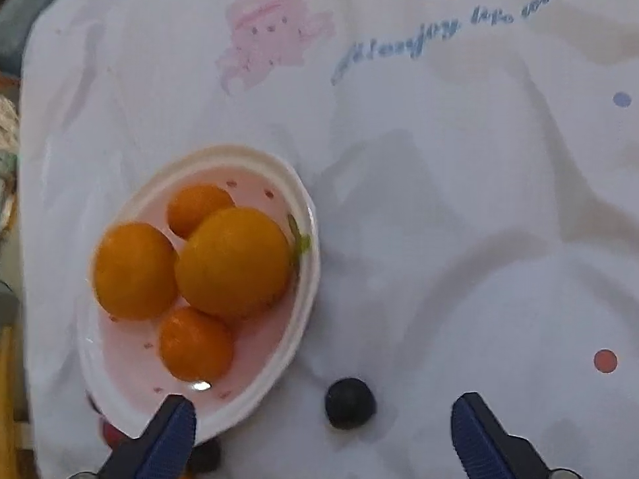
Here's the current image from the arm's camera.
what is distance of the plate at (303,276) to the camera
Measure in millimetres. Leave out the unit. 204
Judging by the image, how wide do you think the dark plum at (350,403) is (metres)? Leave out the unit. 0.024
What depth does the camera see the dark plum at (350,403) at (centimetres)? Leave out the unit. 17.9
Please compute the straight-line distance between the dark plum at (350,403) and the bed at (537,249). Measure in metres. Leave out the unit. 0.110
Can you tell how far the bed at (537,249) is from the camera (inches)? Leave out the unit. 6.4
